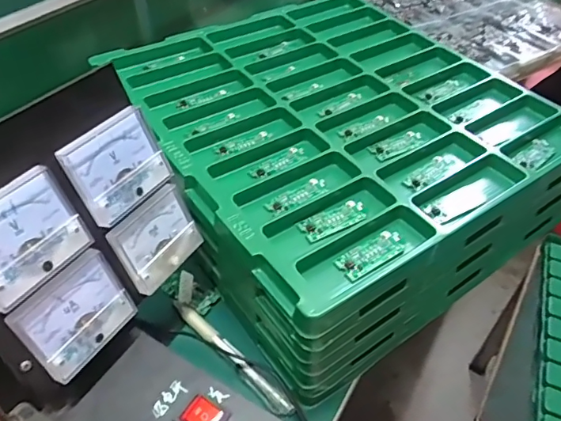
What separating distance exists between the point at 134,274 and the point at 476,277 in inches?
12.55

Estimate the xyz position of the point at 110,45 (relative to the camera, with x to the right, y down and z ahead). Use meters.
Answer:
(-0.503, -0.489, 1.438)

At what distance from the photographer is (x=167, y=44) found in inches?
22.17

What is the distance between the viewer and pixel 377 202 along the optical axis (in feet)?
1.332

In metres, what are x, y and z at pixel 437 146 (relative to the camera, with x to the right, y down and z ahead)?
(0.153, -0.063, 0.466)

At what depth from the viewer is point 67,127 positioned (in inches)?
11.72

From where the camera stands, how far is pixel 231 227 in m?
0.361

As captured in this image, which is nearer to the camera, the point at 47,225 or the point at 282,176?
the point at 47,225

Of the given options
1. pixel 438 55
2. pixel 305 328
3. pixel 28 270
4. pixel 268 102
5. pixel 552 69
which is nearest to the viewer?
pixel 28 270

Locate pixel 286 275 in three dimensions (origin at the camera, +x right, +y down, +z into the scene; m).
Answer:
(0.005, 0.045, 0.332)

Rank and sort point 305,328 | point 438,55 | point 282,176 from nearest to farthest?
point 305,328 → point 282,176 → point 438,55

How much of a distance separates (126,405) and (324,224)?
0.627 feet

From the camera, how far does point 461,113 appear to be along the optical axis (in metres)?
0.509

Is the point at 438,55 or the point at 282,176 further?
the point at 438,55

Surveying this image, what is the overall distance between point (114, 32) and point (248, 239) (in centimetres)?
128.3

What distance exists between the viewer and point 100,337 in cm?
32.1

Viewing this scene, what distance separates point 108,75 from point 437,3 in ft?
2.706

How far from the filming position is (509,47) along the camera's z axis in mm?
795

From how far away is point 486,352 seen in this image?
43.89 inches

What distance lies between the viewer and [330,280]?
0.341 meters

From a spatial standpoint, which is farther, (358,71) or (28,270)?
(358,71)

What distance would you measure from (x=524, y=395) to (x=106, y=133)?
0.737 metres

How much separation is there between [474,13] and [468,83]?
0.437m
